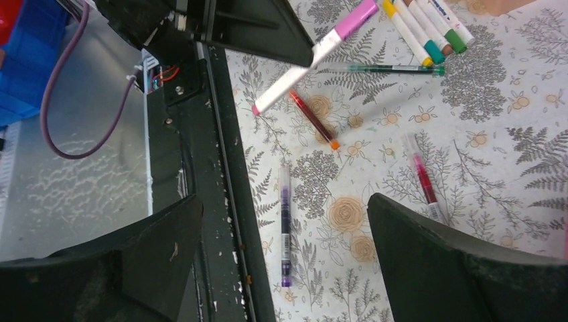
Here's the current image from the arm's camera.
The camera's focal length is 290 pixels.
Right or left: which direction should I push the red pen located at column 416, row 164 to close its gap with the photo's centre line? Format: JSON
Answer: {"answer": "left"}
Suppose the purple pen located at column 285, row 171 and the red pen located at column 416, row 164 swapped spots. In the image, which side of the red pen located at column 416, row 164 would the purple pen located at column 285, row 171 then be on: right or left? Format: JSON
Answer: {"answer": "right"}
